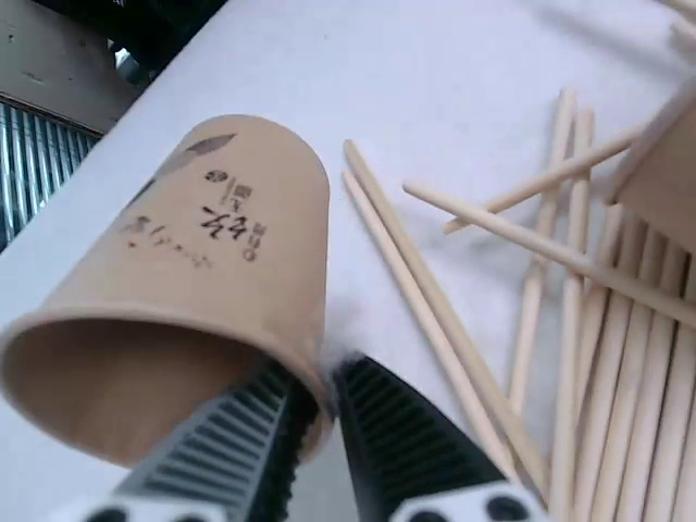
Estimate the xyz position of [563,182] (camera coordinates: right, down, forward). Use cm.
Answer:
(7.1, -2.6, 16.3)

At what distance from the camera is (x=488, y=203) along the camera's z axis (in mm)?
176

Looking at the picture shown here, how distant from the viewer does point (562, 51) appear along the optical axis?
0.178 meters

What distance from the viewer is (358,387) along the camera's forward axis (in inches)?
4.54

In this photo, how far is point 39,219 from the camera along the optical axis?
34.4cm

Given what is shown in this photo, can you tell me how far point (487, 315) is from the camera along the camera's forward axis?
166 mm

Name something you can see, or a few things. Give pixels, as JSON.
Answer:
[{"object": "paper cup", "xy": [195, 273]}]

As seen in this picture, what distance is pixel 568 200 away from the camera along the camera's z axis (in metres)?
0.160

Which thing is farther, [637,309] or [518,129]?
[518,129]

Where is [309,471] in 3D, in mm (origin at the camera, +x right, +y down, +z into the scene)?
(-15, 78, 185)

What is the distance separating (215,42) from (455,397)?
246mm

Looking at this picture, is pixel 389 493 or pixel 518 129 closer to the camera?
pixel 389 493

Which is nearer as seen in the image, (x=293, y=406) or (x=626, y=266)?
(x=293, y=406)

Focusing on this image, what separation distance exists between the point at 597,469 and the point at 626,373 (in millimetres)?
28

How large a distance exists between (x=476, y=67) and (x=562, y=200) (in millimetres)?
68

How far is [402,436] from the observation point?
0.098 m

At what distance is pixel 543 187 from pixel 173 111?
0.740 feet

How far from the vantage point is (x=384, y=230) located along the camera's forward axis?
0.197 meters
